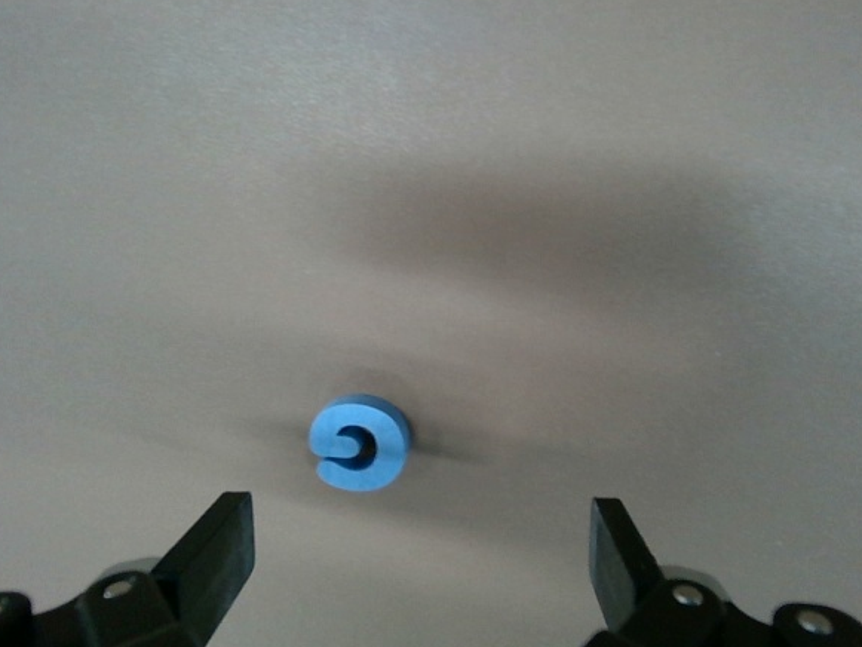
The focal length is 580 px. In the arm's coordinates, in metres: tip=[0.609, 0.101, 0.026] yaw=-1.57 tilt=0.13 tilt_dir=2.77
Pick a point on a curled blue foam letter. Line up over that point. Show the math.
Curled blue foam letter: pixel (359, 435)
Spot straight below the gripper: (433, 469)
Gap right in the picture ≈ -0.024 m
Gap up in the picture ≈ 0.014 m
Picture right, in the arm's axes = (cos(yaw), sin(yaw)) = (cos(-1.57), sin(-1.57)) = (0.001, -1.000)
Picture up, in the arm's axes = (-sin(yaw), cos(yaw)) = (1.000, 0.001)
Move = gap right * picture right + gap up * picture up = -0.024 * (0.001, -1.000) + 0.014 * (1.000, 0.001) = (0.014, 0.024) m
Goal = tip + move = (0.609, 0.101) + (0.014, 0.024) = (0.623, 0.125) m
Distance to move = sqrt(0.014^2 + 0.024^2) = 0.028 m
Lined up before moving (within 0.02 m)? 0.028 >= 0.02, so no
